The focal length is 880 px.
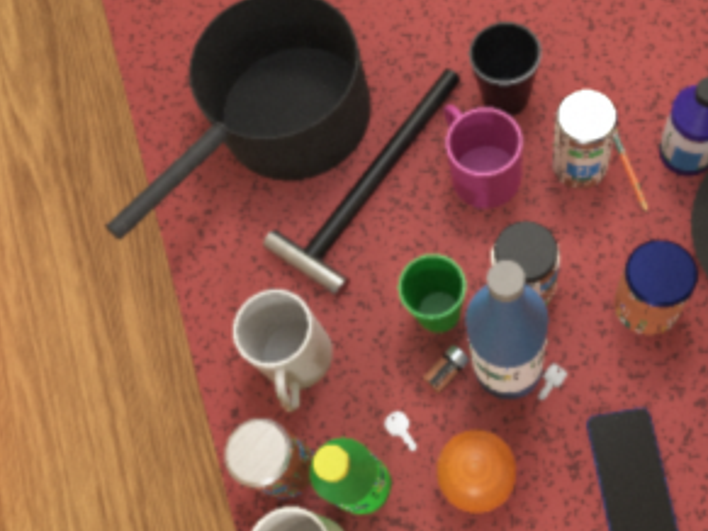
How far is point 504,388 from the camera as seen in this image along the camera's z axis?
0.91 m

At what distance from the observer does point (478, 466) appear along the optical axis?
87.1 centimetres

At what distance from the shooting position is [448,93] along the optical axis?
1091mm

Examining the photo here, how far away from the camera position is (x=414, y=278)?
38.03 inches

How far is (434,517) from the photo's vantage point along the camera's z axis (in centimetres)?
93.5

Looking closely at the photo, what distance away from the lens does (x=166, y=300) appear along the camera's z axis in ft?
6.67

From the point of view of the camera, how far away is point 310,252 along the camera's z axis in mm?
1038

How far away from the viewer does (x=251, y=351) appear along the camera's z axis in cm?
97.5

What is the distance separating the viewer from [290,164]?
1058 millimetres
